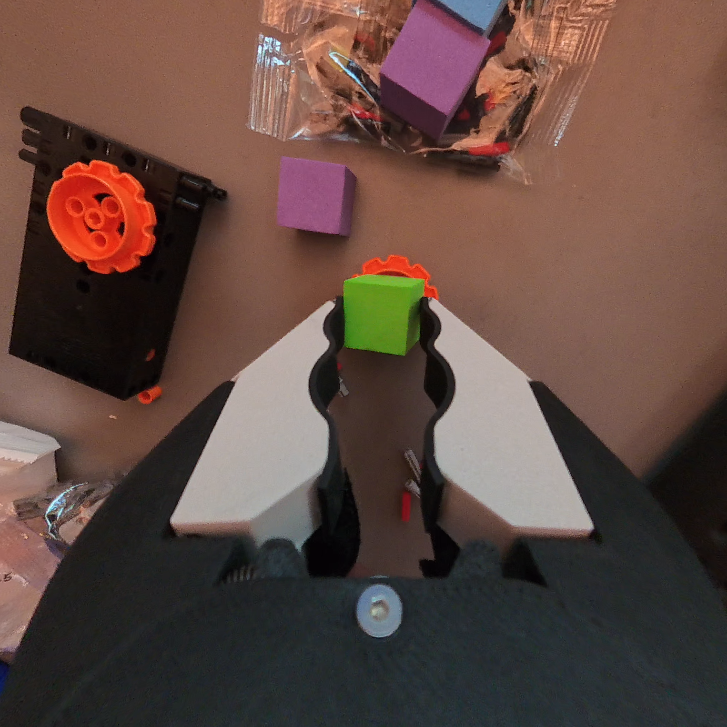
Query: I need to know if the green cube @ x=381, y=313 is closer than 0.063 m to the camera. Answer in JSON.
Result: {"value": false}
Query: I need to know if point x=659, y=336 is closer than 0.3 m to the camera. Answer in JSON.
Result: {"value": true}
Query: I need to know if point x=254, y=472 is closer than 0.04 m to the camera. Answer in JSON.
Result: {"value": false}
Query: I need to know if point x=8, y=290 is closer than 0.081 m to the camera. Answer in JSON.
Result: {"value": false}
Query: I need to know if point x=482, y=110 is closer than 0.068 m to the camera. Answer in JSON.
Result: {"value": false}
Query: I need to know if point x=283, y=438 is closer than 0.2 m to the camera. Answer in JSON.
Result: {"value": true}
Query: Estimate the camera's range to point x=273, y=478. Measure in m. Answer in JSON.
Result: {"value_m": 0.073}
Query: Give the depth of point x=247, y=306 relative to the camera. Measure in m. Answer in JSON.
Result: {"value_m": 0.185}
